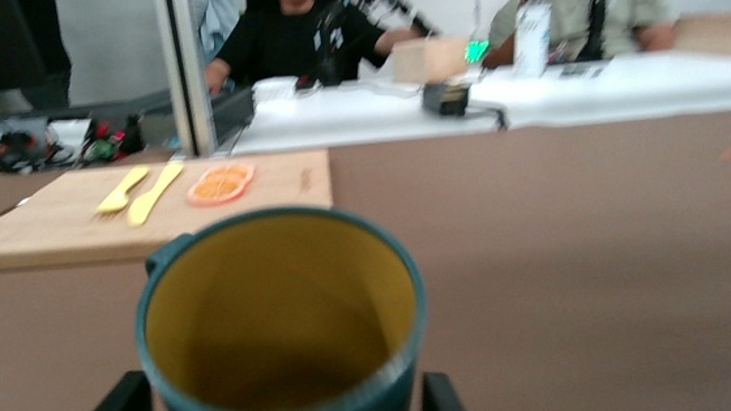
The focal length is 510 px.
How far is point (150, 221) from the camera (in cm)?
44.5
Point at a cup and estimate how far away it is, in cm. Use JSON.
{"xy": [282, 316], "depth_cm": 19.4}
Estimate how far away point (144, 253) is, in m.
0.409
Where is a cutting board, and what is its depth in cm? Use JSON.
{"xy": [56, 228], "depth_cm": 45.0}
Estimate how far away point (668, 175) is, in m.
0.475
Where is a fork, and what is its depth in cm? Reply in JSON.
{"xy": [118, 198], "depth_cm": 49.3}
